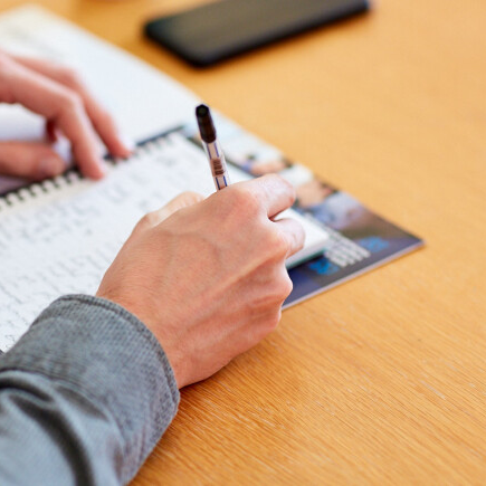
Camera-to-pen at [212, 146] range? Round it. Use a full sentence.
=> The camera sees the pen at [212, 146] at a depth of 27 inches.
Camera-to-spiral notebook at [45, 240] range? Round it. Use a full sentence.
=> The camera sees the spiral notebook at [45, 240] at a depth of 29 inches.
What's the straight distance from the pen at [212, 146] over to the spiral notebook at [45, 240]? Round it. Use a full sentence.
=> The distance of the pen at [212, 146] from the spiral notebook at [45, 240] is about 5 inches.
